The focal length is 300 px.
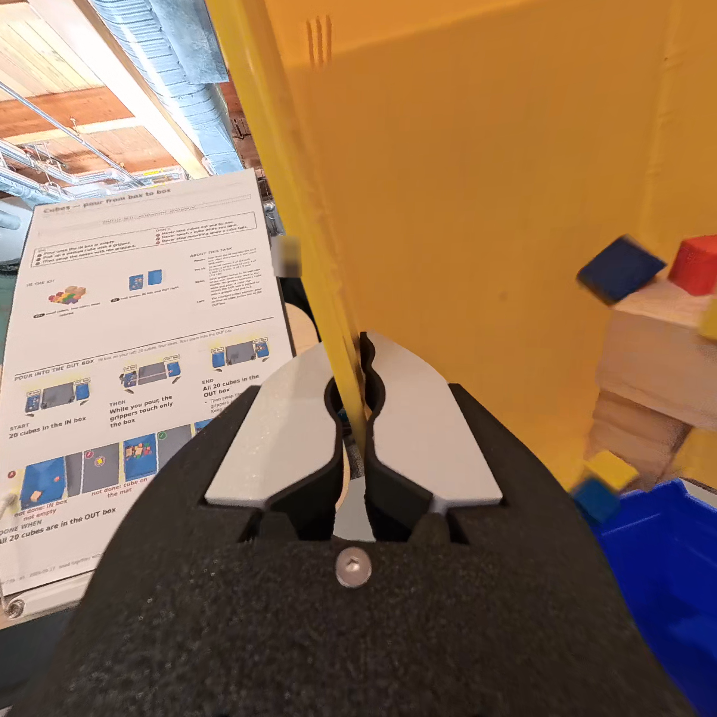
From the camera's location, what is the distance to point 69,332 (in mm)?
317

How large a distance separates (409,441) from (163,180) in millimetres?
5689

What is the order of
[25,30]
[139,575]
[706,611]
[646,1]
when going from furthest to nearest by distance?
[25,30], [706,611], [646,1], [139,575]

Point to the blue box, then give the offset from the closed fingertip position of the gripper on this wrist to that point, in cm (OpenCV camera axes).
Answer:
(659,562), offset (25.1, 17.9, 10.7)

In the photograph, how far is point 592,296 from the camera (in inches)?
7.61

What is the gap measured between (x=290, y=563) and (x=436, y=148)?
175 millimetres

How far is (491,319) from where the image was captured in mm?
186

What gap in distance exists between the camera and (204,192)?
40.1 centimetres

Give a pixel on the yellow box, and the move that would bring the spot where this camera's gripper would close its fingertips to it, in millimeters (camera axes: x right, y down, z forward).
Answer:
(485, 194), offset (68, -77, 16)

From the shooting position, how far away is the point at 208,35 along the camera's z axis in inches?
68.43

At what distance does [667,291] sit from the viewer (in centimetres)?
16.7

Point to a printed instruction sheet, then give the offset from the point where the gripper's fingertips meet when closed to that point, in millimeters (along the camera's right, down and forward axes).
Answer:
(147, 368), offset (-213, 20, 163)

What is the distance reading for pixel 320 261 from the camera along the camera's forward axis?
0.278 ft

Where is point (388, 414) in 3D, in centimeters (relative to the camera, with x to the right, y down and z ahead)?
(0.8, 1.6, 8.4)

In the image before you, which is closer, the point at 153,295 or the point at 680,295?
the point at 680,295

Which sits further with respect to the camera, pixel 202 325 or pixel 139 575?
pixel 202 325

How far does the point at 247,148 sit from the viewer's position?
14.208 feet

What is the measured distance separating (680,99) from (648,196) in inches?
1.74

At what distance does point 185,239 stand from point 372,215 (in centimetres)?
31.6

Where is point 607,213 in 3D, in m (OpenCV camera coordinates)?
(0.146, -0.085, 0.177)
